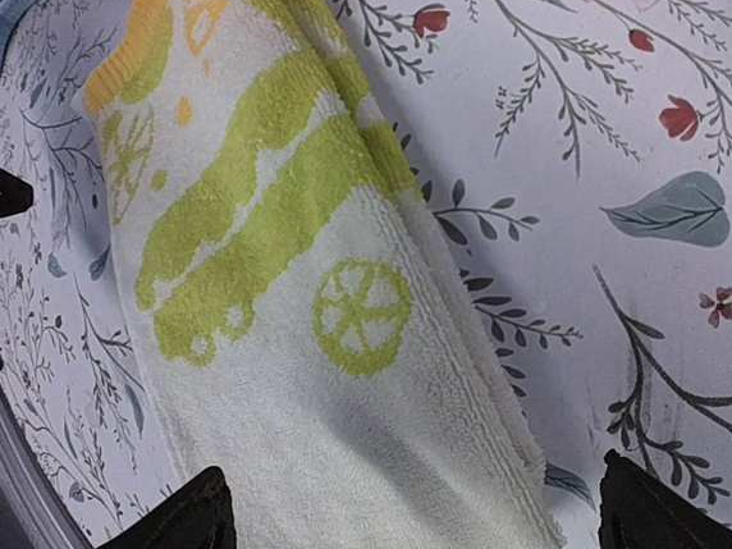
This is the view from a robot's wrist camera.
### What depth would a depth sensor at the camera report for the orange ribbed hem at (120, 67)? No need to be exact.
That's 0.15 meters.

### Does the end effector need a leftward or rightward shift to align with the orange ribbed hem at (120, 67)?
Left.

### up or down in the picture so the gripper points at the orange ribbed hem at (120, 67)
Shift up, then it points at the orange ribbed hem at (120, 67).

